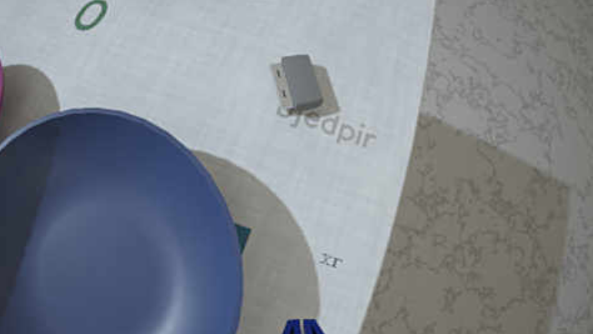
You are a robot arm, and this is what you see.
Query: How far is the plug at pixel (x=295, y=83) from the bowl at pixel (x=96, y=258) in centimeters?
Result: 15.3 centimetres
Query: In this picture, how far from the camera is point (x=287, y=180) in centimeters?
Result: 20.3 centimetres
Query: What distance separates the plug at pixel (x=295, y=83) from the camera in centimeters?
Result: 20.8 centimetres
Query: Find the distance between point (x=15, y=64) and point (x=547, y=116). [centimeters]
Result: 186.4 centimetres
